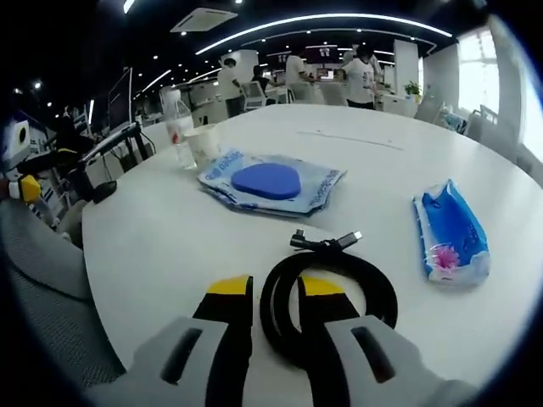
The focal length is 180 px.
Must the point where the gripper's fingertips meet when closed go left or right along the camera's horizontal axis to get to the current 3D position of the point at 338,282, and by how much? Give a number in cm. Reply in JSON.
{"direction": "right", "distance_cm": 4.2}

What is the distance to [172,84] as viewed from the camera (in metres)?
4.36

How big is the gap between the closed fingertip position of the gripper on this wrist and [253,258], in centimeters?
4.9

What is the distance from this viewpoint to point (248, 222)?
0.21 m

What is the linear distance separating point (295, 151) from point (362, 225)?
22.8 cm

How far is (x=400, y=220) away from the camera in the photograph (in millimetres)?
175

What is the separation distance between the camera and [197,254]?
0.568 feet

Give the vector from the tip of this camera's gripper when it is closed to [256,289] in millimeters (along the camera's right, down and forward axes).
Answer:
(-27, 20, 11)

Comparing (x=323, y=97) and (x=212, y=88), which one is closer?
(x=323, y=97)

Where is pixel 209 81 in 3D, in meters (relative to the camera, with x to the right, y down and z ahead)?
(-2.092, -3.812, 4.591)

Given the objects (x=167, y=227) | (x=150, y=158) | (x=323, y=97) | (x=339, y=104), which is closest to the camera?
(x=167, y=227)

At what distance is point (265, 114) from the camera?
782mm

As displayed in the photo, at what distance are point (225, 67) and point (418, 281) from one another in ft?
13.17

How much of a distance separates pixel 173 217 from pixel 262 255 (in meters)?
0.15

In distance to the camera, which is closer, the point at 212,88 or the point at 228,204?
the point at 228,204

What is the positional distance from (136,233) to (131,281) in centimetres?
9.0

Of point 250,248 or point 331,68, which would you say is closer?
point 250,248

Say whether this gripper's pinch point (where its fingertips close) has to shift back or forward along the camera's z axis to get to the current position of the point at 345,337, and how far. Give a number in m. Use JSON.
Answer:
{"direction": "back", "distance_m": 0.080}

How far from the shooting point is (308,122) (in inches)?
22.26

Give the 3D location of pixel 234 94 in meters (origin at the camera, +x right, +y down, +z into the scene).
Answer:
(-0.809, -2.115, 3.086)

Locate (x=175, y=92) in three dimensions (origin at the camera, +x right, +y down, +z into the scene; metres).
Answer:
(-0.205, -0.221, 0.278)

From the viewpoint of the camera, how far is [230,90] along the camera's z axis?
3.05 m

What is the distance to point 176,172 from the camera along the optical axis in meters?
0.36

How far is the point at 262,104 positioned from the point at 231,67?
1.30 m

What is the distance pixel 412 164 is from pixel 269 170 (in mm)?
288

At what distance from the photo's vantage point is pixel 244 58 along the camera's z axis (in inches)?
172.21

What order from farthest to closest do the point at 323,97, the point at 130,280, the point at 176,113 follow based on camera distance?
the point at 323,97
the point at 176,113
the point at 130,280
